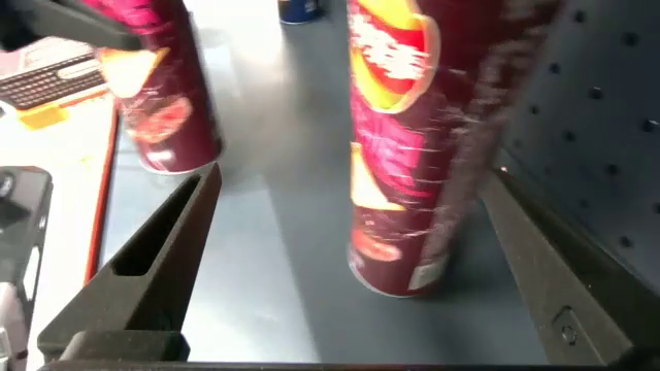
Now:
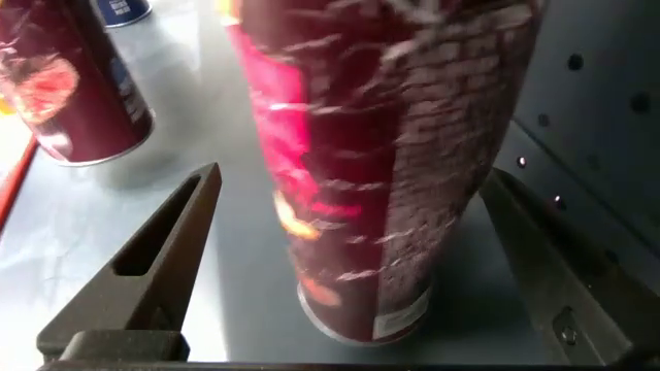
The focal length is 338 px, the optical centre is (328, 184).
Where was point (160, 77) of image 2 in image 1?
hidden
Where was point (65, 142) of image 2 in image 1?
[169, 157]
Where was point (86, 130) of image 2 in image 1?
[185, 148]
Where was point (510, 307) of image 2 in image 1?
[498, 272]
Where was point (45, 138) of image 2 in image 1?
[154, 154]
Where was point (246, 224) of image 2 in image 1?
[302, 219]
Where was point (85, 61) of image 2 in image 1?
[194, 98]
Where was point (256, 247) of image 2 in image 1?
[312, 236]
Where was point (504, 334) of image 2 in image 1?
[495, 289]
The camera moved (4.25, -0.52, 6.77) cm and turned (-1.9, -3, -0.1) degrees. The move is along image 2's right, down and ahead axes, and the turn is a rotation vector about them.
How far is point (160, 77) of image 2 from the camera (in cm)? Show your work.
In image 1: hidden, so can't triangulate
Depth ≈ 31.6 cm
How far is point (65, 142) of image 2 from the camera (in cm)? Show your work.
In image 1: (169, 157)
Lens distortion: small
Without the rotation = (169, 157) rotated by (1.9, 3, 0.1) degrees = (190, 146)
Shift in x = 190 - 65 = 125 px
Pixels from centre = 190 - 328 = -138 px
Depth = (focal length × move right - pixels from centre × move ahead) / shift = (338 × 4.25 - (-138) × 6.77) / 125 = (1436.5 - (-934.26)) / 125 = 2370.76 / 125 = 19.0 cm
